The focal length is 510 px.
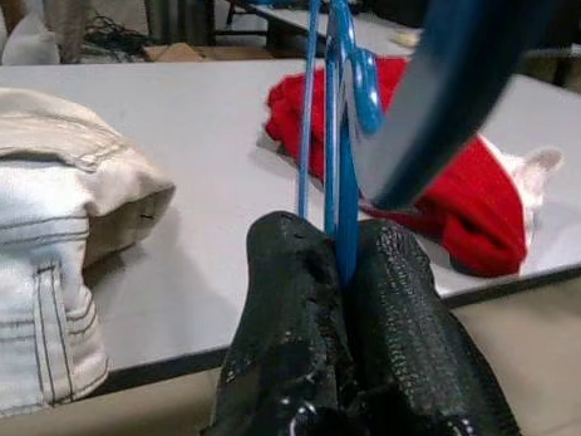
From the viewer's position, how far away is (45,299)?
0.206 metres

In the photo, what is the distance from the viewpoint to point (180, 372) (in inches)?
11.01

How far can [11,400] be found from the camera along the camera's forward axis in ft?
0.635

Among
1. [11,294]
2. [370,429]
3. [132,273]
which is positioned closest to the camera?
[370,429]

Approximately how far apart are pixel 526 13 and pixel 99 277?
12.52 inches

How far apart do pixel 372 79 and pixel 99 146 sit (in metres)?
0.257

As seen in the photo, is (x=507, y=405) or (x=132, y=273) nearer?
(x=507, y=405)

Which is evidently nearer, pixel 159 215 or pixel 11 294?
pixel 11 294

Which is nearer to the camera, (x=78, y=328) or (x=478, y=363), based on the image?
(x=478, y=363)

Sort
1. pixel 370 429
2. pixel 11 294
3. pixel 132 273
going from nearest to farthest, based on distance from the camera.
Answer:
pixel 370 429, pixel 11 294, pixel 132 273

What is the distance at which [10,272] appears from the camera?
0.206 metres

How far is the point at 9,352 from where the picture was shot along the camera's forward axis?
19.6 cm

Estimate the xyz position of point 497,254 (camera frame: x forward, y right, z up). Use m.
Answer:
(0.349, 0.144, -0.025)

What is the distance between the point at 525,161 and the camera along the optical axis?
0.458 meters

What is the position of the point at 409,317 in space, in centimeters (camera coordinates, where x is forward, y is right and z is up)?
(6.5, 1.5, -1.3)

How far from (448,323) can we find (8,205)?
0.663 feet

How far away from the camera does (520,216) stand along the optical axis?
1.255 feet

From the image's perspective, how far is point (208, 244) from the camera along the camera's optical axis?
37.0cm

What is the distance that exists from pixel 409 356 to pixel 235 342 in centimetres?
2.3

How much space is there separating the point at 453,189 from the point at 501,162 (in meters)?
0.118

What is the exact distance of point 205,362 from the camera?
28.4 centimetres

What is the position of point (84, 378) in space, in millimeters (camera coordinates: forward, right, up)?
(212, -85, -66)

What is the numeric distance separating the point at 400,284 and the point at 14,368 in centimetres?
18.1
